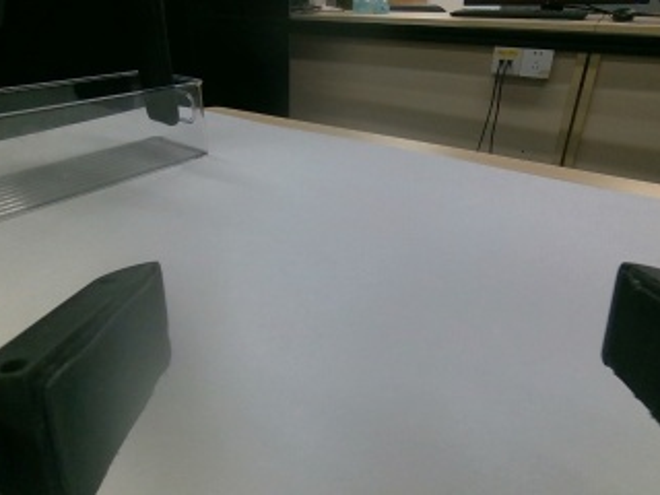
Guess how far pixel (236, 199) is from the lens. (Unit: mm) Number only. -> 370
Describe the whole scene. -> A gripper's two dark fingers reach in over a mostly empty white tabletop with a light wood-coloured edge. A clear open container sits at the left, with a dark object reaching down by its end. Behind the table is another desk with a few items on it, and a panel below it with a socket and cables.
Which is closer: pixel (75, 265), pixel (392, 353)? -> pixel (392, 353)
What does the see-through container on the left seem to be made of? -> It seems to be made of clear plastic.
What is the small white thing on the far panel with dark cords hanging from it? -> A power outlet
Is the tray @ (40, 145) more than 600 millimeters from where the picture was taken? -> no
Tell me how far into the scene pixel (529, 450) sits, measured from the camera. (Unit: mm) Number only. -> 164
